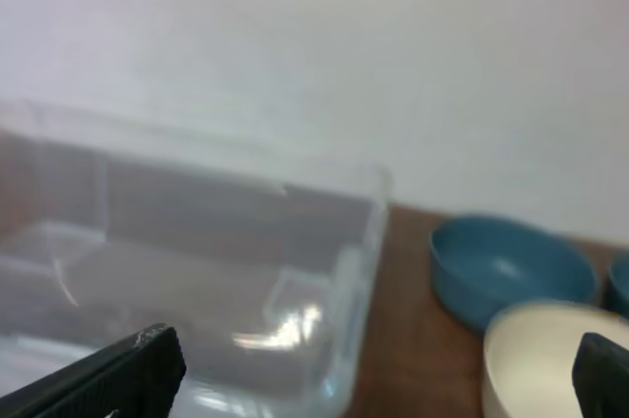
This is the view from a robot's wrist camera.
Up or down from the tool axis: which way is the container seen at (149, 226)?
Down
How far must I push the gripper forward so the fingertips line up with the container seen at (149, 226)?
0.302 metres
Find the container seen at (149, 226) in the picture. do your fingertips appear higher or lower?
Lower
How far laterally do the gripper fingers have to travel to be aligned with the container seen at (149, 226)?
Left: 0.230 metres
